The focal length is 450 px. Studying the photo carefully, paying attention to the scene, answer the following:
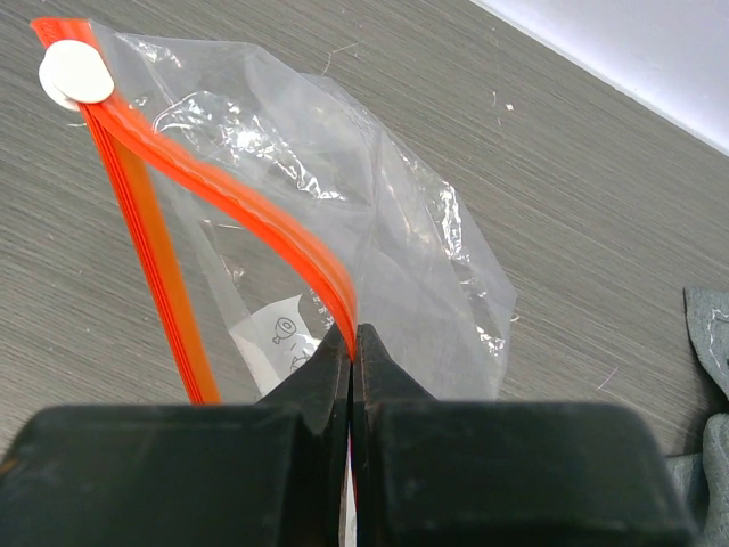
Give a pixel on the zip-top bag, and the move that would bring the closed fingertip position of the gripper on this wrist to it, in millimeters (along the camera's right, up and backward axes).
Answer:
(376, 262), offset (15, 29, -174)

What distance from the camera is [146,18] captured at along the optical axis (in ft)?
1.15

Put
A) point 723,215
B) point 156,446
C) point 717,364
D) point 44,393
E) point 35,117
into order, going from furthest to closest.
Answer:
1. point 723,215
2. point 717,364
3. point 35,117
4. point 44,393
5. point 156,446

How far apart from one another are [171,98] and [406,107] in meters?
0.19

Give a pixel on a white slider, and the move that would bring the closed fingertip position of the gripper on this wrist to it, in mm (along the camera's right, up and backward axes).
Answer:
(75, 74), offset (-70, 70, 37)

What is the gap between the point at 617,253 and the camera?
403mm

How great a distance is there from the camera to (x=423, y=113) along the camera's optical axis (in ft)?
1.29

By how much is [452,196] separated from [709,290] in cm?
26.4

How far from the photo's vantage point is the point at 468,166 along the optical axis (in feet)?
1.27

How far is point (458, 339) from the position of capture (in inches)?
13.01

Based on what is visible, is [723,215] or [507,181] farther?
[723,215]

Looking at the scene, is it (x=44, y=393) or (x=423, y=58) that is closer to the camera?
(x=44, y=393)

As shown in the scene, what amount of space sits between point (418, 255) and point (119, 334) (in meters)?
0.21

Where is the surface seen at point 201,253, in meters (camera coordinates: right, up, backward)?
(-0.106, 0.017, -0.301)

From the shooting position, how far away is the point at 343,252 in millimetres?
315

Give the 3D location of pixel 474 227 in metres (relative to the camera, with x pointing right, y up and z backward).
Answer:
(0.095, 0.042, -0.368)

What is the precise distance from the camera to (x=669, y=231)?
1.410 feet

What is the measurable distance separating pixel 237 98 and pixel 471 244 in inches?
8.42

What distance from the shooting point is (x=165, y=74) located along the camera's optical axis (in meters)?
0.33
